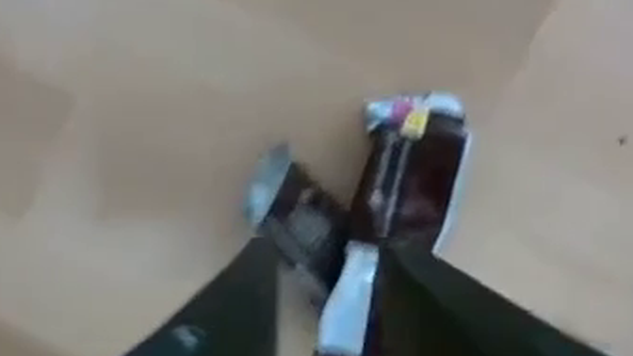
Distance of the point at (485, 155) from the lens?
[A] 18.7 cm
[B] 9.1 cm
A
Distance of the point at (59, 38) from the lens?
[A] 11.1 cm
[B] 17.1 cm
B
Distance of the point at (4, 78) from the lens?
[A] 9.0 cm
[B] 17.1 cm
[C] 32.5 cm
B
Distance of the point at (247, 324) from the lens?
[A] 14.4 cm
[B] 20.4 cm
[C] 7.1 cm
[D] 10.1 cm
C
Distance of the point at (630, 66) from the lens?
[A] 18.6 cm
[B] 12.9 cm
A
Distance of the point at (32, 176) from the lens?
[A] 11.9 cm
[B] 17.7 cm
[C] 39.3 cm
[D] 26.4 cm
B
